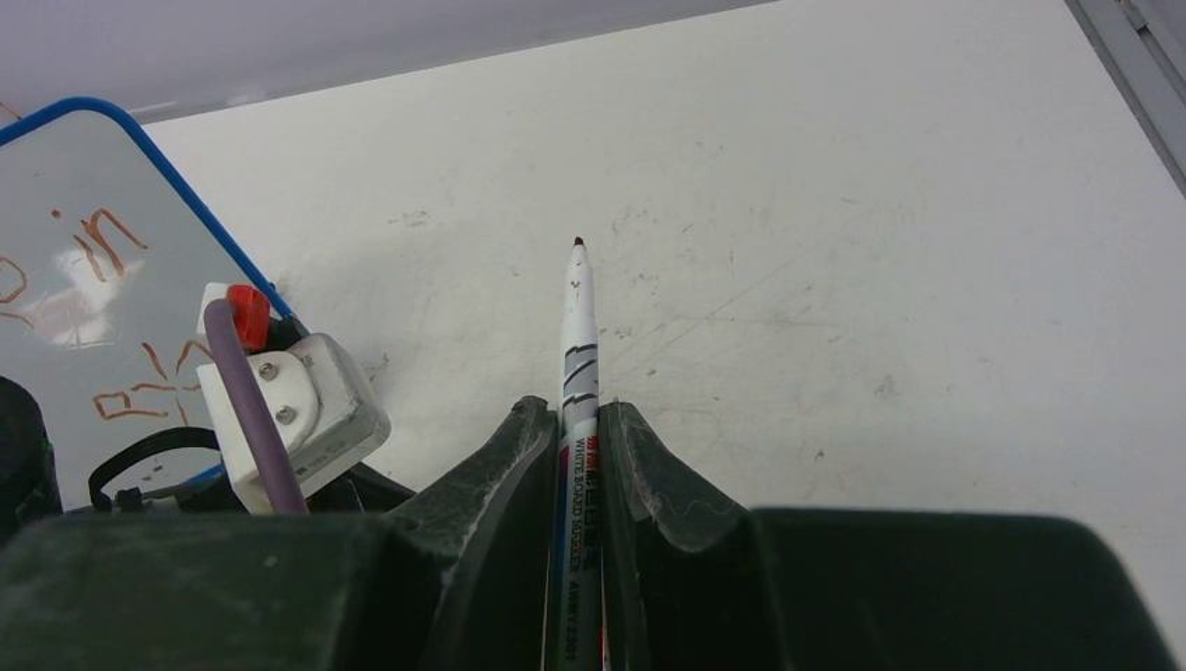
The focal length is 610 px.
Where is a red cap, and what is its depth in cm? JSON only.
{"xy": [249, 304], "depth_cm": 19.4}
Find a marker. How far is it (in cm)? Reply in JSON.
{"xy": [578, 579], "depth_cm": 10.9}
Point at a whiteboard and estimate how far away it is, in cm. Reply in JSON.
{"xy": [116, 245], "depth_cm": 31.0}
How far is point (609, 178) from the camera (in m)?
0.468
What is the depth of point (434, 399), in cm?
40.2
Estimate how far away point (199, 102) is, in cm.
70.9
